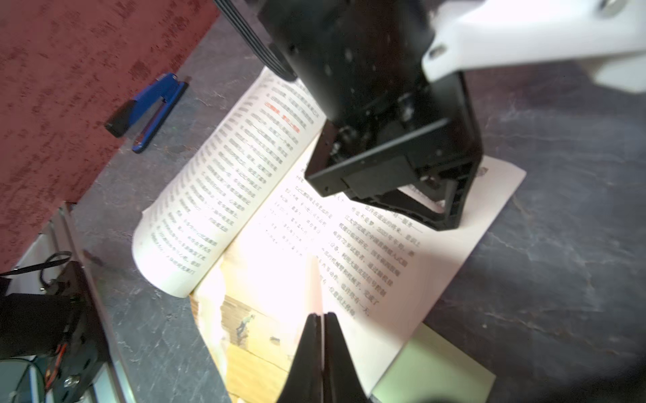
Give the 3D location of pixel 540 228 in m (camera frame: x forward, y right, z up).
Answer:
(0.146, 0.144, -0.018)

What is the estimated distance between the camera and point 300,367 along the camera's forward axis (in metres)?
0.068

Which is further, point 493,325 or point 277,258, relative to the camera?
point 277,258

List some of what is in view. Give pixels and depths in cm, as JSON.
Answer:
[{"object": "green note", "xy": [436, 366], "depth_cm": 14.1}]

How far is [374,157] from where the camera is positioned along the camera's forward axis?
0.080 metres

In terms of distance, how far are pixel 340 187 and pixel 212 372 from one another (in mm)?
209

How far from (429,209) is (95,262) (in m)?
0.470

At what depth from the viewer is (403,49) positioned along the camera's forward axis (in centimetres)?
7.9

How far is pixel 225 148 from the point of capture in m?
0.240

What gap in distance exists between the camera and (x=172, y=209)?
233mm

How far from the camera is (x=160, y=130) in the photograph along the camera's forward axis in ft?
1.412

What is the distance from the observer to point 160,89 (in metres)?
0.421

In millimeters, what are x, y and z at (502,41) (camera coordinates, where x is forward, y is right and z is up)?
(72, 59, 46)

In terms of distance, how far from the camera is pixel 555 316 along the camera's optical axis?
129 millimetres

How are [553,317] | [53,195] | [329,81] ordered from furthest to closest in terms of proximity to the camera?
[53,195] > [553,317] > [329,81]

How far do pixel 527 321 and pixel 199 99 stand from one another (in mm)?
499

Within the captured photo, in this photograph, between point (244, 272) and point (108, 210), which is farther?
point (108, 210)

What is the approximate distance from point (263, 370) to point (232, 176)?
0.161 m
